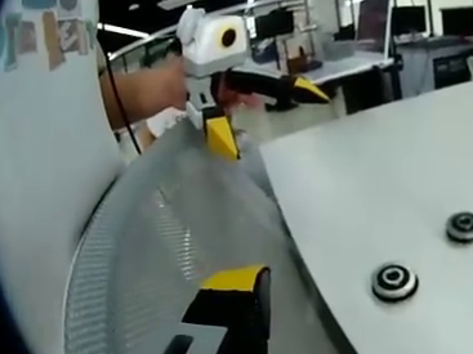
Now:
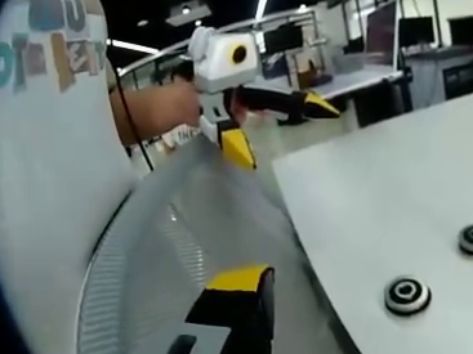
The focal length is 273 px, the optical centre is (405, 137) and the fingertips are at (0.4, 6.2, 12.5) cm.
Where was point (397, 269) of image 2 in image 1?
[385, 255]
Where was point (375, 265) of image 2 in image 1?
[363, 250]
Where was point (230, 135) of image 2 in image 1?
[215, 124]
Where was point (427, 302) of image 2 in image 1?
[414, 289]
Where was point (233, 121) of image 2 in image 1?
[219, 109]
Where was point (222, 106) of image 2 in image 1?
[209, 91]
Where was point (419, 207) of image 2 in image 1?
[407, 194]
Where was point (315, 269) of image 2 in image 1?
[302, 256]
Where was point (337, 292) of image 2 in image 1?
[324, 279]
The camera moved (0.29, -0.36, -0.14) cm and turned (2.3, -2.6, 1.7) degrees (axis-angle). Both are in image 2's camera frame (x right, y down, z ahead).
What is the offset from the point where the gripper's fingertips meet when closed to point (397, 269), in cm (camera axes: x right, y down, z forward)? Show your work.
Same point in image 1: (385, 255)
Lens distortion: too large to triangulate
Estimated depth ≈ 27.4 cm
Right of the camera ≈ -0.8 cm
Down from the camera ≈ 14.5 cm
From the fingertips = (right, down, depth) - fingertips = (-0.8, 14.5, 27.4) - (0.4, 6.2, 12.5) = (-1.2, 8.3, 14.9) cm
Between the fingers? no
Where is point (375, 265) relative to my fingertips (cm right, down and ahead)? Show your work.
Same point in image 1: (363, 250)
Lens distortion: too large to triangulate
Estimated depth ≈ 28.2 cm
Right of the camera ≈ -3.3 cm
Down from the camera ≈ 14.5 cm
From the fingertips = (right, down, depth) - fingertips = (-3.3, 14.5, 28.2) - (0.4, 6.2, 12.5) = (-3.7, 8.3, 15.7) cm
Between the fingers? no
